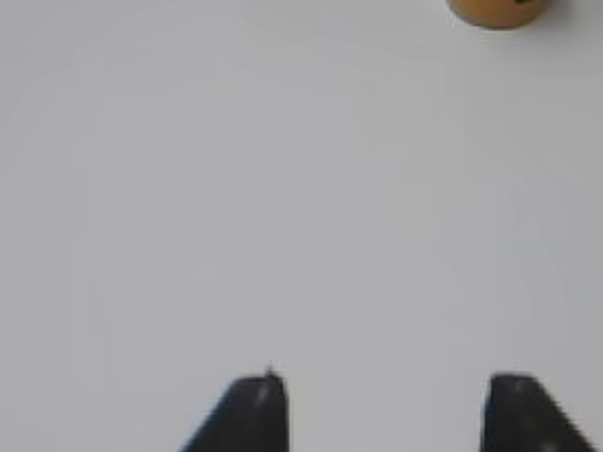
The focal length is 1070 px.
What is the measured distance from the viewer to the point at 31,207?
436 millimetres

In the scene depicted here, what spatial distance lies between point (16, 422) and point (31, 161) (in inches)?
4.86

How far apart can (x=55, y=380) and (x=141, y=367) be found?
2.9 cm

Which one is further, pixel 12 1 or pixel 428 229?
pixel 12 1

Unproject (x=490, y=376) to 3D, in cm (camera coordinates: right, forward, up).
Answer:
(6.6, 37.5, -5.2)

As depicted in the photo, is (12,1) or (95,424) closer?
(95,424)

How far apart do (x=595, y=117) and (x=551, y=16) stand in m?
0.071

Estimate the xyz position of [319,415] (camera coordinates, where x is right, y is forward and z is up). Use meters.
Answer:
(0.006, 0.368, -0.064)

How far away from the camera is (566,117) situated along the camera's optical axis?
1.503ft

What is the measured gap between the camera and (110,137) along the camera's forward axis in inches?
18.14

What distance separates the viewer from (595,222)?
1.374ft

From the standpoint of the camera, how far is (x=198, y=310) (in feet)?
1.309

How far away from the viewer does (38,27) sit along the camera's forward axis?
1.673 feet

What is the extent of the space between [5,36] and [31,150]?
0.263 ft

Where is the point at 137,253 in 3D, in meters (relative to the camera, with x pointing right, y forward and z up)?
(-0.063, 0.418, -0.010)

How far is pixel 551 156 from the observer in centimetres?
44.4

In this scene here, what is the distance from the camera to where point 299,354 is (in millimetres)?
385

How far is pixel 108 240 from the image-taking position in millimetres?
423

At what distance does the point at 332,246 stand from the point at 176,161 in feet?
0.262

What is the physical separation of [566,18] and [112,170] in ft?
0.735
